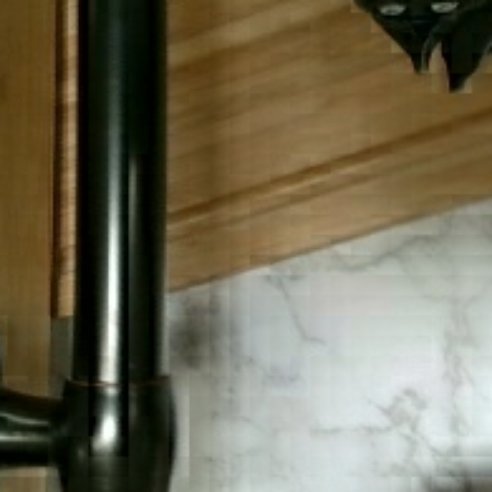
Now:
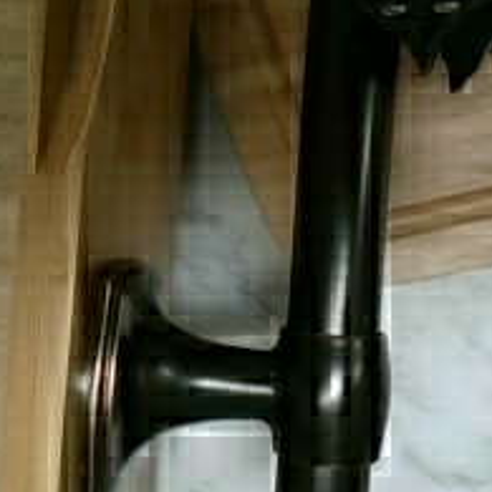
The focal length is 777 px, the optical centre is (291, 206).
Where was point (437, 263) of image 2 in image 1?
hidden
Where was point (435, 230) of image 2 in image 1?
hidden
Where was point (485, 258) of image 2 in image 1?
[175, 280]
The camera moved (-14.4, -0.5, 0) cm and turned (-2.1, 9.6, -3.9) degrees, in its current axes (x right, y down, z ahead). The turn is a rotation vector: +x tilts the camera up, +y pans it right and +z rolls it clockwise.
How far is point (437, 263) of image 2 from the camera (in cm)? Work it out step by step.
Same point in image 1: hidden, so can't triangulate
Depth ~ 24.7 cm
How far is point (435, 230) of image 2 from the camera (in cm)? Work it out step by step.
Same point in image 1: hidden, so can't triangulate
Depth ~ 24.6 cm
